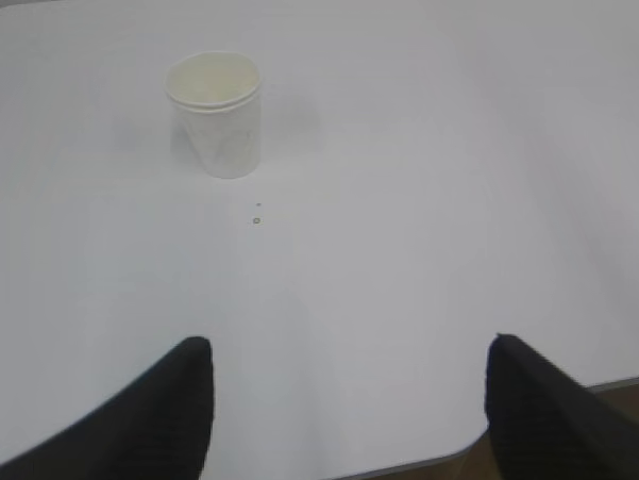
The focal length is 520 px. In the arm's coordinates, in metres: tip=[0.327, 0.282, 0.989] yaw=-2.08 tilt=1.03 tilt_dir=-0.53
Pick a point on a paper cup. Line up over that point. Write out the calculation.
Paper cup: pixel (215, 115)
Going straight down, the gripper lands: below the image
Gap right in the image ≈ -0.096 m
Gap up in the image ≈ 0.273 m
Image right, in the arm's axes = (cos(yaw), sin(yaw)) = (cos(-2.08), sin(-2.08)) = (-0.487, -0.873)
Image up, in the arm's axes = (-sin(yaw), cos(yaw)) = (0.873, -0.487)
Move = gap right * image right + gap up * image up = -0.096 * (-0.487, -0.873) + 0.273 * (0.873, -0.487) = (0.285, -0.049) m
Target = tip + move = (0.327, 0.282) + (0.285, -0.049) = (0.612, 0.233) m
Distance to move = sqrt(0.285^2 + (-0.049)^2) = 0.289 m
Lined up before the move (within 0.02 m)? 0.289 >= 0.02, so no
